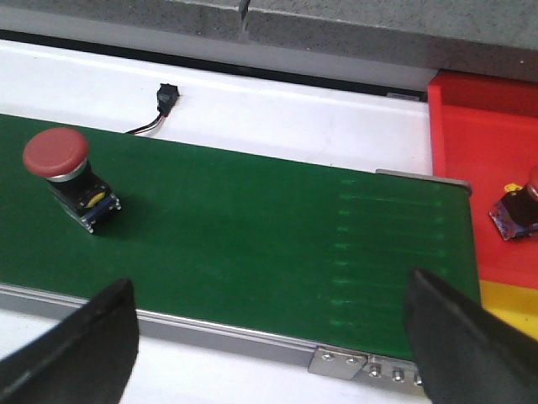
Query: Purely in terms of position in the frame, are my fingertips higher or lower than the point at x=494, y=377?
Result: The fingertips are higher in the frame.
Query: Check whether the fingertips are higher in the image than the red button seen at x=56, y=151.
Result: No.
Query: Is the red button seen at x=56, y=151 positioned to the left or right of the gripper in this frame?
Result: Looks like left.
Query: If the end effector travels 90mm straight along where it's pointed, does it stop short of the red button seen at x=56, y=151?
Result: Yes.
